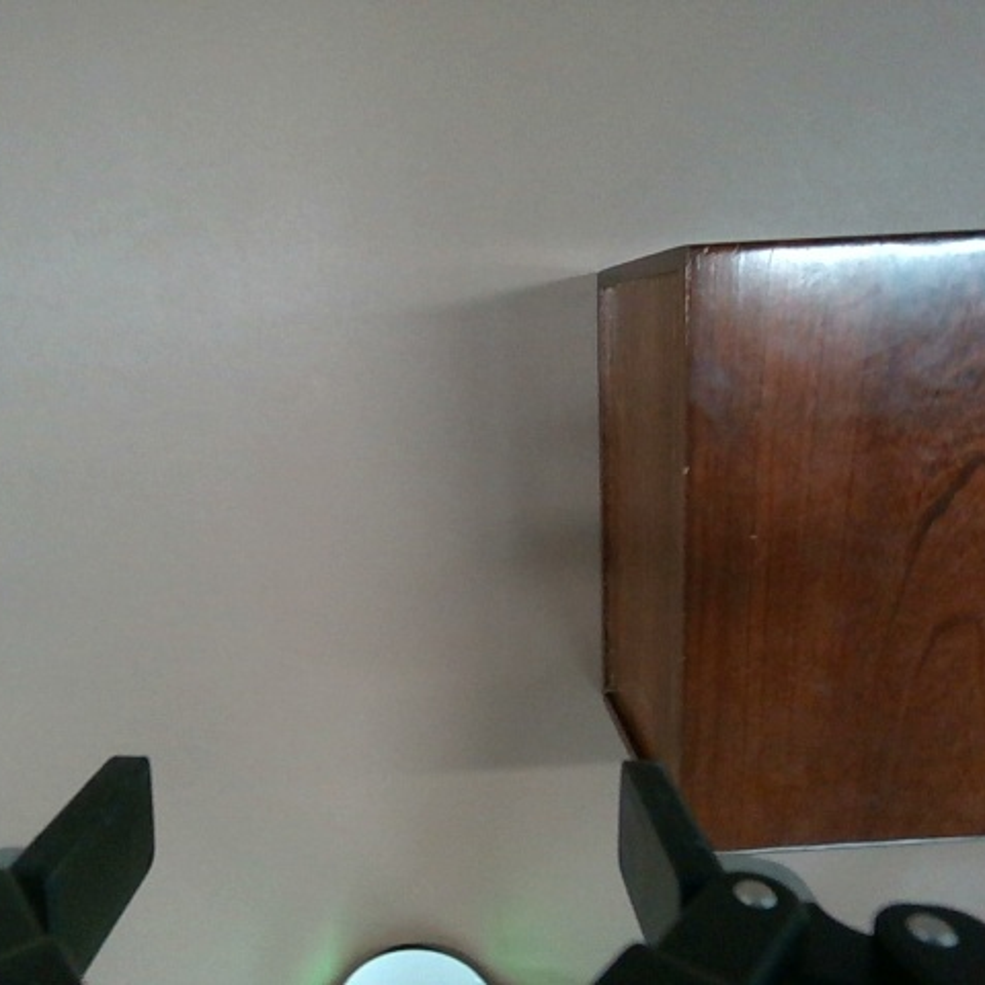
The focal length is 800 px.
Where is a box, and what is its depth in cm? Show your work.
Pixel: (858, 534)
Edge pixels: (840, 243), (850, 838)
Size in pixels = √((850 − 840)² + (838 − 243)²) = 595 px
Actual size ≈ 33.5 cm
Distance = focal length × actual size / size in pixels = 800 × 33.5 / 595 = 45.0 cm
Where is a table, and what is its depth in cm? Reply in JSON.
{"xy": [390, 840], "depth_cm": 69.8}
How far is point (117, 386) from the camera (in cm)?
61.4
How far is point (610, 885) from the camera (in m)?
0.71
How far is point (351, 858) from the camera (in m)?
0.70
